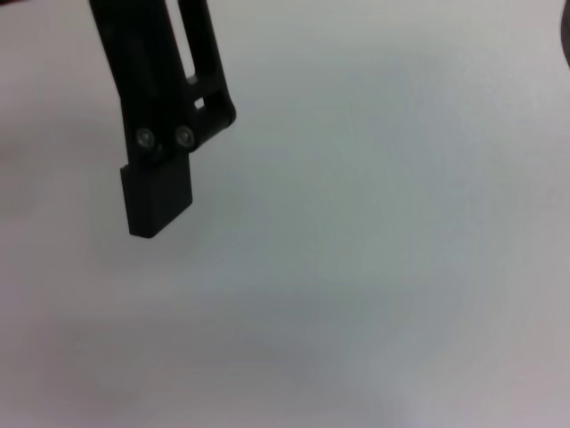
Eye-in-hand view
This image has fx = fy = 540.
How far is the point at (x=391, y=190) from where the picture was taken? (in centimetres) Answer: Approx. 22.6cm
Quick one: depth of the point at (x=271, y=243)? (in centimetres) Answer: Approx. 21.7cm
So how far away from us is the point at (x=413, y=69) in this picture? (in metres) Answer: Approx. 0.244m
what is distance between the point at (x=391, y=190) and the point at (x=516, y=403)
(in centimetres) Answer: Approx. 9.3cm
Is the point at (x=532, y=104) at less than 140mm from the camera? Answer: No
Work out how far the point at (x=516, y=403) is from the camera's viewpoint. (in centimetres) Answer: Approx. 20.1cm
